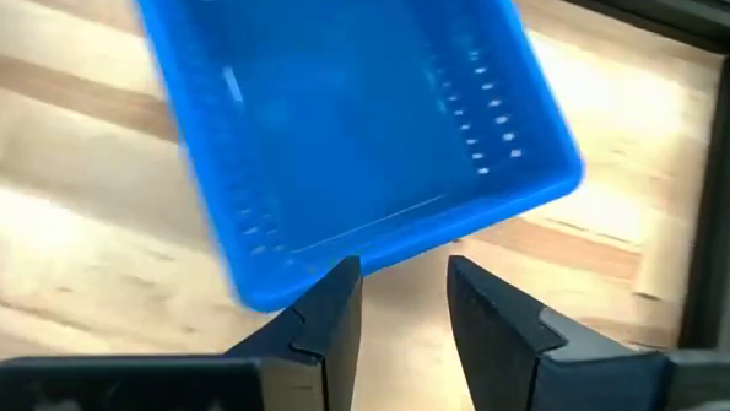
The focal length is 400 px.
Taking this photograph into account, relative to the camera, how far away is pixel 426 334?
19.1 cm

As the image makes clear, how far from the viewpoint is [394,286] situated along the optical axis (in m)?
0.192

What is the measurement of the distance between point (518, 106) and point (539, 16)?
0.293ft

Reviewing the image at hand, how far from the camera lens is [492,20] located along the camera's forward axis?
16.2cm

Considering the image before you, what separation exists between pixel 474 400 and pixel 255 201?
0.122 metres

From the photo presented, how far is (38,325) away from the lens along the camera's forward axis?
0.177 m

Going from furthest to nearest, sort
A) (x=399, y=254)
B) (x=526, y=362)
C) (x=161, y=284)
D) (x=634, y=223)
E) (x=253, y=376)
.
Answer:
(x=634, y=223), (x=161, y=284), (x=399, y=254), (x=526, y=362), (x=253, y=376)

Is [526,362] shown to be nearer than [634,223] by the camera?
Yes

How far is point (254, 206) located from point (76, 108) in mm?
107

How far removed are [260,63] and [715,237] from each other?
247 mm

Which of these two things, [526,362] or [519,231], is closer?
[526,362]

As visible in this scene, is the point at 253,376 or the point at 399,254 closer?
the point at 253,376

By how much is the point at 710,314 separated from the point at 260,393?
240 mm

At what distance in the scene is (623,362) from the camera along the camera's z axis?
0.145 ft

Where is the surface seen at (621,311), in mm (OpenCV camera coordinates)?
(129, 53, 197)

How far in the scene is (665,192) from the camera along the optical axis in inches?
8.22

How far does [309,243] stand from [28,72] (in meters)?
0.161

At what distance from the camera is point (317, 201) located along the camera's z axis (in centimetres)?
18.9

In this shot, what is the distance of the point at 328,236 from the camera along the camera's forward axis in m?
0.188

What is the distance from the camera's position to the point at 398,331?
19.0cm

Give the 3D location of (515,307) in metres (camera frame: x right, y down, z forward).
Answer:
(0.028, 0.019, 0.074)

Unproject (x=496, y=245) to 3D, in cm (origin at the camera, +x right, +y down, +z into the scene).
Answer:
(6.6, 2.0, 20.0)

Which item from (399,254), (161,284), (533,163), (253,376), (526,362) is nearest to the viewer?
(253,376)
